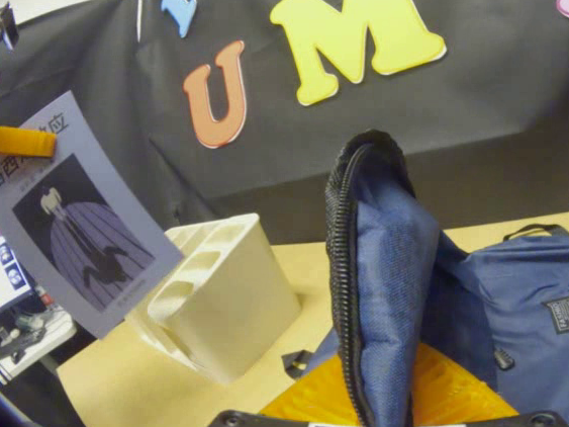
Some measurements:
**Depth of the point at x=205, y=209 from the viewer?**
About 1209 mm.

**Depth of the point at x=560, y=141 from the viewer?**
About 409 mm.

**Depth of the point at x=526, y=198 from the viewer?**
About 489 mm.

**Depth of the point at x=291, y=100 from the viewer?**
About 794 mm.

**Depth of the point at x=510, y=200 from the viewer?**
About 510 mm.

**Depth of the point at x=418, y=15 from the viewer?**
About 504 mm.

